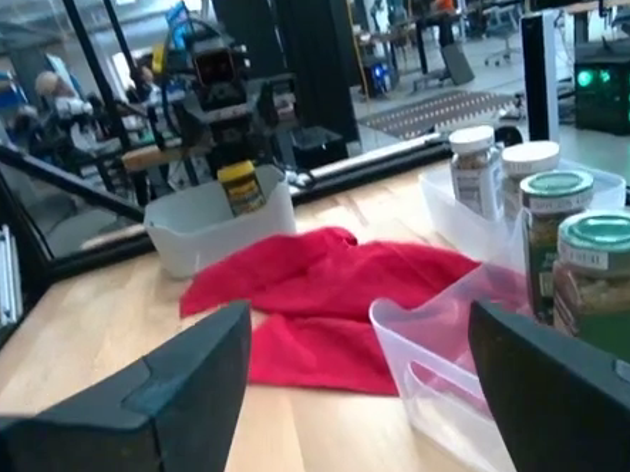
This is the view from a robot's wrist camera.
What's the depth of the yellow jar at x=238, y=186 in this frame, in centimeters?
~60.4 centimeters
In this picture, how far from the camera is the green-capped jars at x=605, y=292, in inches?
~8.9 inches
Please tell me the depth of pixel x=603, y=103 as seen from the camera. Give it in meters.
~3.367 meters
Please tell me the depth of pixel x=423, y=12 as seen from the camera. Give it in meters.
~4.737 meters
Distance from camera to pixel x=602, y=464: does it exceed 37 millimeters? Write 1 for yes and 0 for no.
1
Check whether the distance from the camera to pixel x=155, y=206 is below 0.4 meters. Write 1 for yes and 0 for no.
0
